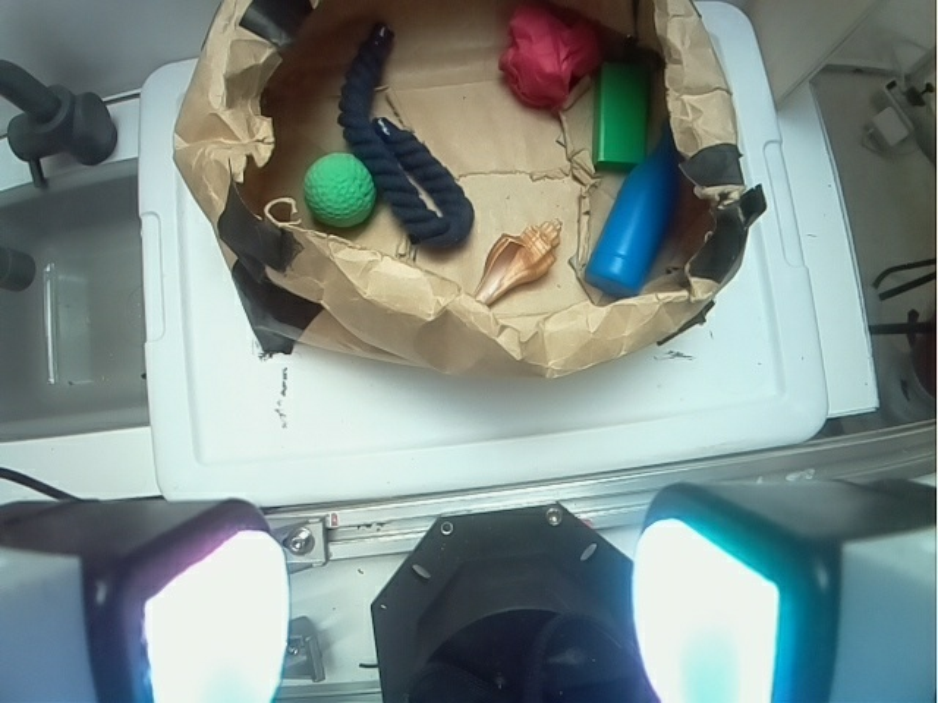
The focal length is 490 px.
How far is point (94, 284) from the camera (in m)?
0.31
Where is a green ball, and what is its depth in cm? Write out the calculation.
Location: (339, 191)
Edges: (304, 189), (375, 189)
Apparent span = 375 − 304 = 71 px
True span ≈ 4.1 cm
Distance = focal length × true span / apparent span = 490 × 4.1 / 71 = 28.3 cm
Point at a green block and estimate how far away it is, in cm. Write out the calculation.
Location: (623, 116)
Edges: (595, 116), (648, 119)
Apparent span = √((648 − 595)² + (119 − 116)²) = 53 px
True span ≈ 3.2 cm
Distance = focal length × true span / apparent span = 490 × 3.2 / 53 = 29.6 cm
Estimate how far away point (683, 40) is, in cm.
20.4
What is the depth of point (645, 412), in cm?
28.8
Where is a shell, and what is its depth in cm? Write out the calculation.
Location: (521, 261)
Edges: (481, 278), (560, 236)
Apparent span = √((560 − 481)² + (278 − 236)²) = 89 px
True span ≈ 5.6 cm
Distance = focal length × true span / apparent span = 490 × 5.6 / 89 = 30.8 cm
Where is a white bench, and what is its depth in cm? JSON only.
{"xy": [440, 419], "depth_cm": 29.0}
